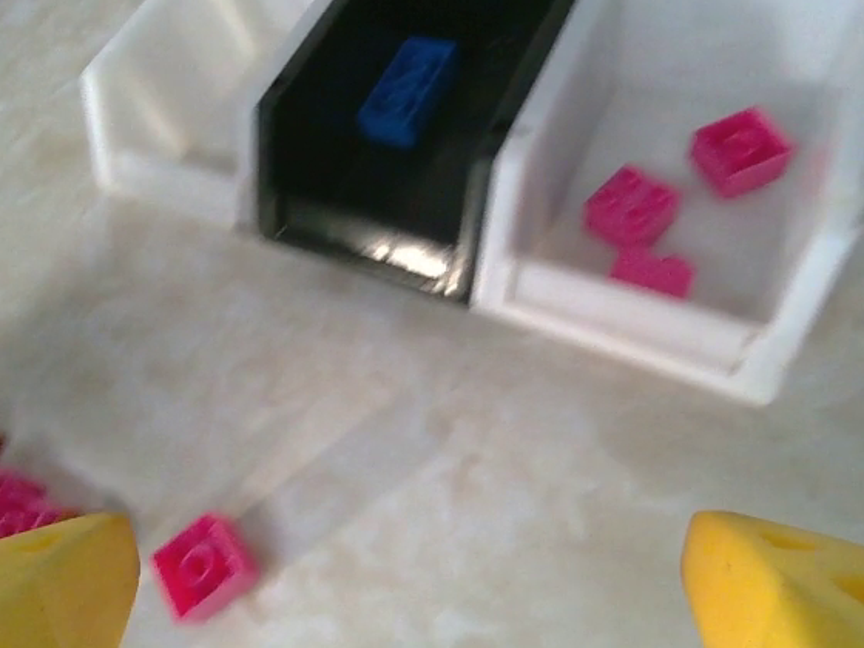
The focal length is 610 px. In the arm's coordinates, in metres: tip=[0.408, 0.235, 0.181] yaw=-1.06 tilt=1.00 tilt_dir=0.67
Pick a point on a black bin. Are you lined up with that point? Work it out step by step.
Black bin: at (377, 239)
Going straight down, the gripper lands at: (509, 619)
Gap right in the image ≈ -0.042 m
Gap up in the image ≈ 0.156 m
Image right, in the arm's axes = (cos(yaw), sin(yaw)) = (cos(-1.06), sin(-1.06)) = (0.489, -0.872)
Image up, in the arm's axes = (-sin(yaw), cos(yaw)) = (0.872, 0.489)
Move = gap right * image right + gap up * image up = -0.042 * (0.489, -0.872) + 0.156 * (0.872, 0.489) = (0.115, 0.113) m
Target = tip + move = (0.408, 0.235) + (0.115, 0.113) = (0.523, 0.348) m
Length of the move = sqrt(0.115^2 + 0.113^2) = 0.161 m
Lined up (within 0.02 m)? 0.161 >= 0.02, so no
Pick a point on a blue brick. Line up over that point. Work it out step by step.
Blue brick: at (408, 90)
Going straight down, the gripper lands at: (509, 619)
Gap right in the image ≈ -0.030 m
Gap up in the image ≈ 0.266 m
Image right, in the arm's axes = (cos(yaw), sin(yaw)) = (cos(-1.06), sin(-1.06)) = (0.489, -0.872)
Image up, in the arm's axes = (-sin(yaw), cos(yaw)) = (0.872, 0.489)
Move = gap right * image right + gap up * image up = -0.030 * (0.489, -0.872) + 0.266 * (0.872, 0.489) = (0.217, 0.156) m
Target = tip + move = (0.408, 0.235) + (0.217, 0.156) = (0.625, 0.391) m
Length of the move = sqrt(0.217^2 + 0.156^2) = 0.267 m
Already lined up (within 0.02 m)? 0.267 >= 0.02, so no
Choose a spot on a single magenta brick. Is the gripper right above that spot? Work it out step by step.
Single magenta brick: at (201, 565)
Going straight down, the gripper lands at: (509, 619)
Gap right in the image ≈ -0.123 m
Gap up in the image ≈ 0.022 m
Image right, in the arm's axes = (cos(yaw), sin(yaw)) = (cos(-1.06), sin(-1.06)) = (0.489, -0.872)
Image up, in the arm's axes = (-sin(yaw), cos(yaw)) = (0.872, 0.489)
Move = gap right * image right + gap up * image up = -0.123 * (0.489, -0.872) + 0.022 * (0.872, 0.489) = (-0.041, 0.118) m
Target = tip + move = (0.408, 0.235) + (-0.041, 0.118) = (0.367, 0.353) m
Length of the move = sqrt((-0.041)^2 + 0.118^2) = 0.125 m
Lined up (within 0.02 m)? 0.125 >= 0.02, so no
